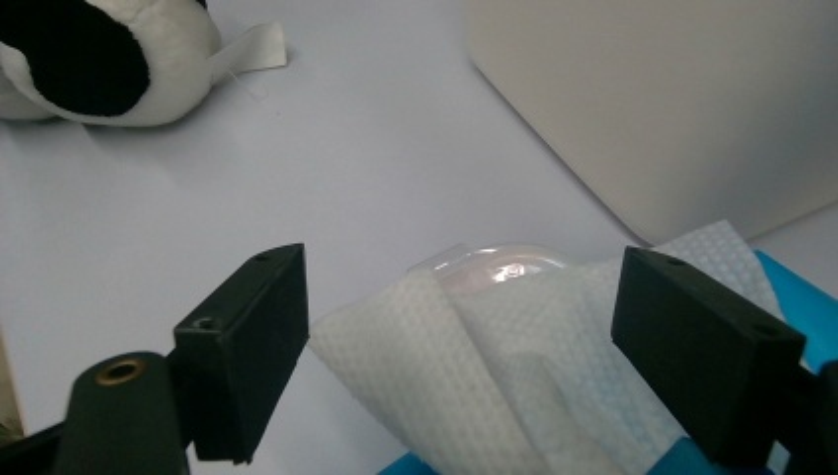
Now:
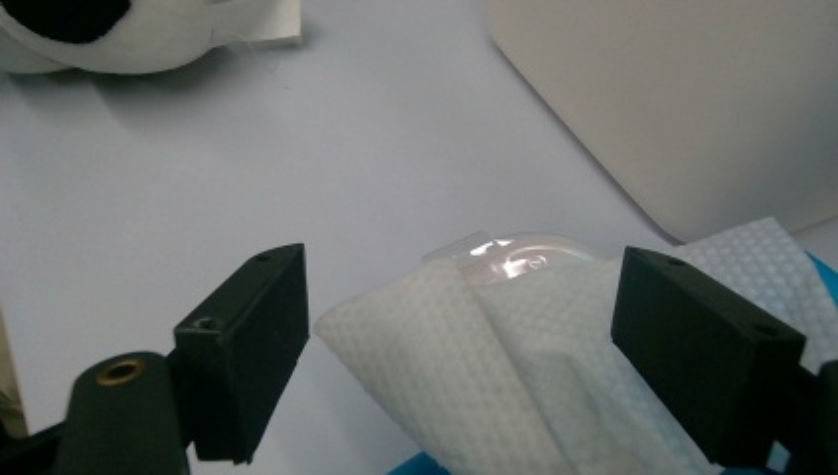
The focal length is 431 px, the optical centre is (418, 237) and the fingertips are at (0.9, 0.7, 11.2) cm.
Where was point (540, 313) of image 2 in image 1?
[516, 318]
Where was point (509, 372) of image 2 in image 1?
[481, 370]
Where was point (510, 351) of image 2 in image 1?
[486, 353]
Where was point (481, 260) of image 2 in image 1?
[460, 270]
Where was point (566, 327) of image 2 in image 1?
[541, 330]
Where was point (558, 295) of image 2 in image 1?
[533, 301]
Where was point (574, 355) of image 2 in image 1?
[547, 355]
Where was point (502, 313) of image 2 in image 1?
[481, 319]
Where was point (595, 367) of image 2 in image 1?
[568, 365]
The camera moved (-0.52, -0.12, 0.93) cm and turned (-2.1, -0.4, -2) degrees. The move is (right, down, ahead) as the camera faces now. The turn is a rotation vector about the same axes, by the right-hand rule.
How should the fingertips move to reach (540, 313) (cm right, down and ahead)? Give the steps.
In image 1: (516, 318)
Lens distortion: small
Corrected for the turn = (516, 318) rotated by (2.1, 0.4, 2) degrees = (516, 305)
Parallax in x = 516 - 540 = -24 px
Pixels from centre = 516 - 418 = 98 px
Depth = (focal length * move right - pixels from centre * move ahead) / parallax = (431 * (-0.52) - 98 * 0.93) / (-24) = (-224.12 - 91.14) / (-24) = -315.26 / (-24) = 13.1 cm
Right of the camera = (x - centre x) * depth / focal length = (540 - 418) * 13.1 / 431 = 3.7 cm
Down from the camera = (y - centre y) * depth / focal length = (313 - 237) * 13.1 / 431 = 2.3 cm
Offset = (right, down, depth) - fingertips = (3.7, 2.3, 13.1) - (0.9, 0.7, 11.2) = (2.8, 1.6, 1.9) cm
If I closed now, would that point be between the fingertips? no
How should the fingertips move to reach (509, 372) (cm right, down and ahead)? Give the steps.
In image 1: (481, 370)
Lens distortion: small
Corrected for the turn = (481, 370) rotated by (2.1, 0.4, 2) degrees = (479, 355)
Parallax in x = 479 - 509 = -30 px
Pixels from centre = 479 - 418 = 61 px
Depth = (focal length * move right - pixels from centre * move ahead) / parallax = (431 * (-0.52) - 61 * 0.93) / (-30) = (-224.12 - 56.73) / (-30) = -280.85 / (-30) = 9.4 cm
Right of the camera = (x - centre x) * depth / focal length = (509 - 418) * 9.4 / 431 = 2.0 cm
Down from the camera = (y - centre y) * depth / focal length = (372 - 237) * 9.4 / 431 = 2.9 cm
Offset = (right, down, depth) - fingertips = (2.0, 2.9, 9.4) - (0.9, 0.7, 11.2) = (1.1, 2.2, -1.8) cm
If I closed now, would that point be between the fingertips? maybe
